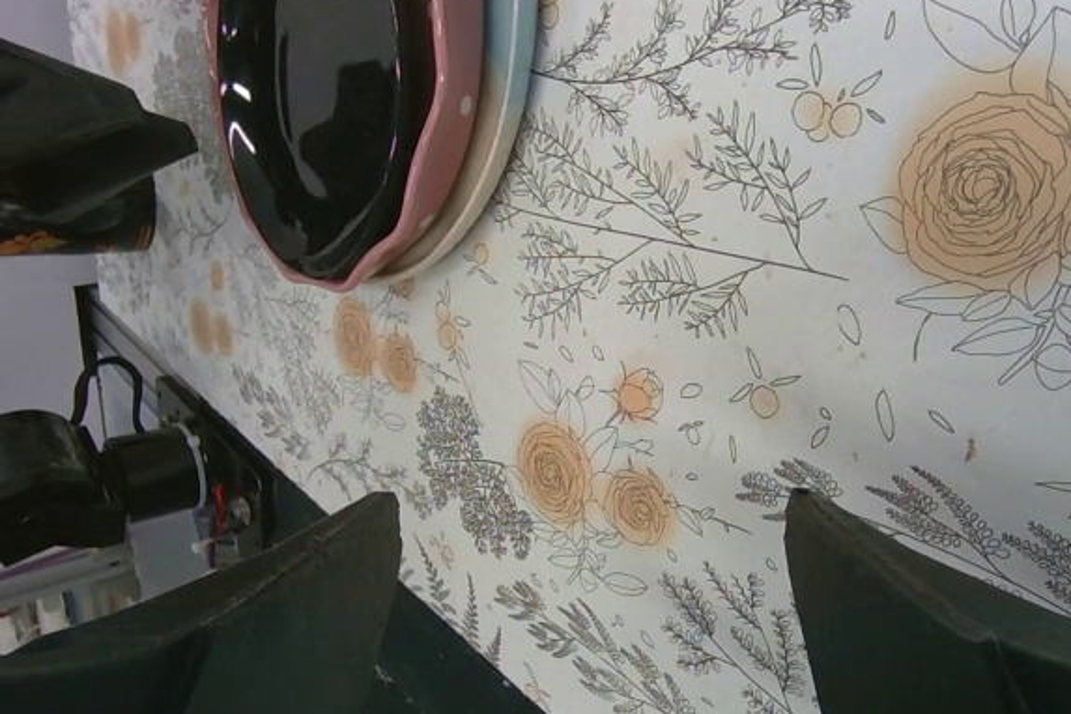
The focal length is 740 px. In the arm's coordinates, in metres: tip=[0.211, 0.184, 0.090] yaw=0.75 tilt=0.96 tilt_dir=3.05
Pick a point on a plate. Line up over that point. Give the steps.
Plate: pixel (509, 55)
Spot straight below the gripper: (790, 439)
Gap right in the picture ≈ -0.098 m
Gap up in the picture ≈ 0.113 m
Picture right, in the arm's axes = (cos(yaw), sin(yaw)) = (cos(0.75), sin(0.75)) = (0.732, 0.682)
Picture up, in the arm's axes = (-sin(yaw), cos(yaw)) = (-0.682, 0.732)
Move = gap right × picture right + gap up × picture up = -0.098 × (0.732, 0.682) + 0.113 × (-0.682, 0.732) = (-0.149, 0.016) m
Target = tip + move = (0.211, 0.184) + (-0.149, 0.016) = (0.062, 0.200) m
Distance to move = √((-0.149)² + 0.016²) = 0.150 m
Lined up before the move (within 0.02 m)? 0.150 ≥ 0.02, so no
